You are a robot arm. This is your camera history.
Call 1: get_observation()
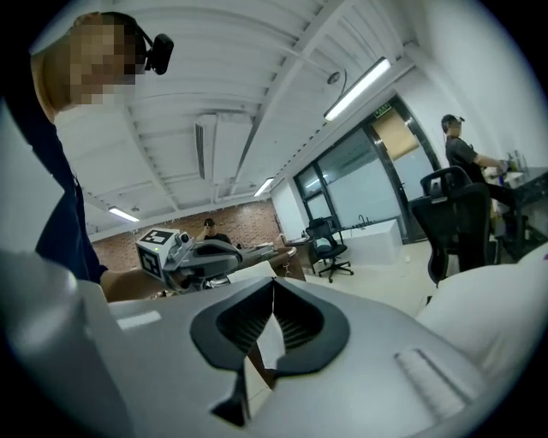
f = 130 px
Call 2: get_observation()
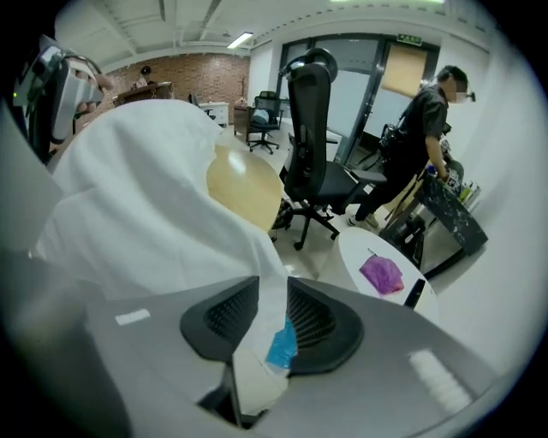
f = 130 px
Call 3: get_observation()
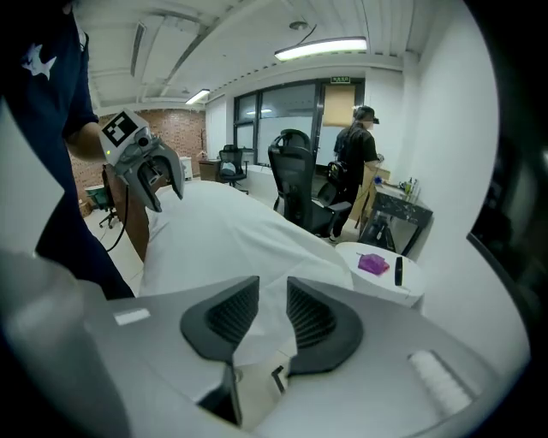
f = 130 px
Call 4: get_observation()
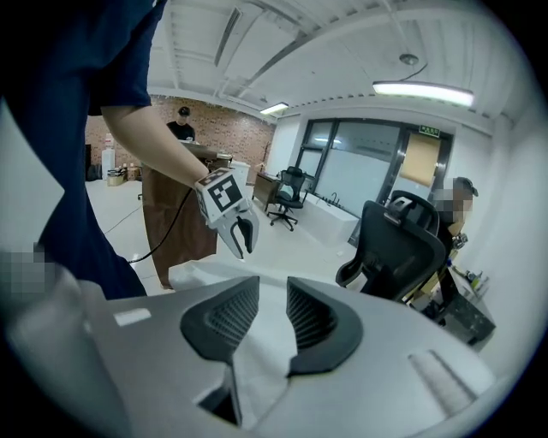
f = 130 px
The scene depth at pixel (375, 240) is sixty centimetres.
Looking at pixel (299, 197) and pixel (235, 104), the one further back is pixel (235, 104).
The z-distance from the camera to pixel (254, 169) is four hundred forty-two centimetres.
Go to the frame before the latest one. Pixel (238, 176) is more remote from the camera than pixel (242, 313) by two hundred thirty-five centimetres.
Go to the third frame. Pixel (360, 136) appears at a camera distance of one hundred two centimetres.
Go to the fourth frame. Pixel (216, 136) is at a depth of three hundred thirty-nine centimetres.
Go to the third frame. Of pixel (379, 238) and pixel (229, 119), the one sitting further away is pixel (229, 119).
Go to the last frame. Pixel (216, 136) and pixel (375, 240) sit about four hundred forty-three centimetres from each other.
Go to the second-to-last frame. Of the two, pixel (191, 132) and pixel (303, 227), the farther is pixel (191, 132).
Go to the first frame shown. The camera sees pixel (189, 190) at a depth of two hundred ninety-seven centimetres.
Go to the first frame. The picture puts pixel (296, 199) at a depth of four hundred four centimetres.
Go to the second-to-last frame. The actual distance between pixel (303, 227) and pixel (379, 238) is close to eighty-four centimetres.
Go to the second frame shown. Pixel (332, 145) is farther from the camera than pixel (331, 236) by ninety-seven centimetres.
